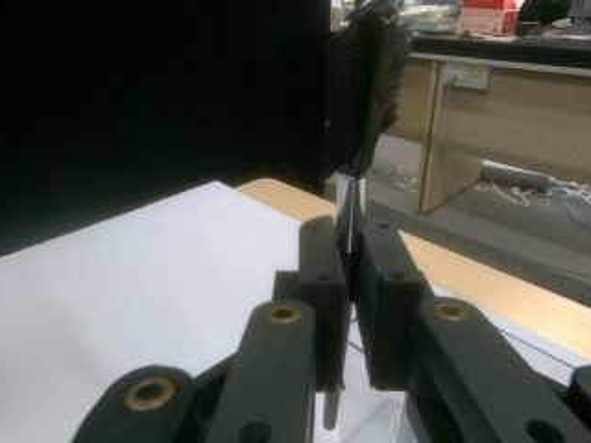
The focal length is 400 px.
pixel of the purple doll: No purple doll in view.
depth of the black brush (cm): 8
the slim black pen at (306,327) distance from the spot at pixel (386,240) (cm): Not in frame.
